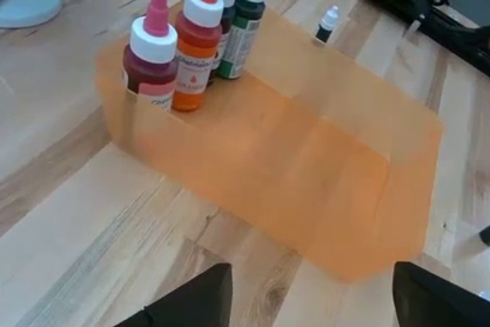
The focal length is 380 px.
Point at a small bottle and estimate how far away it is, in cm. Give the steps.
Location: (149, 62)
Endpoints: (123, 55), (174, 55)
Size in pixels = 174 - 123 = 51 px
Real size ≈ 3.1 cm
Distance from the camera = focal length × real size / size in pixels = 380 × 3.1 / 51 = 23.1 cm
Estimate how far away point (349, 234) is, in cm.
26.4
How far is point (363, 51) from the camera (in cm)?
52.5
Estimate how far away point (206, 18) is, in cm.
27.0
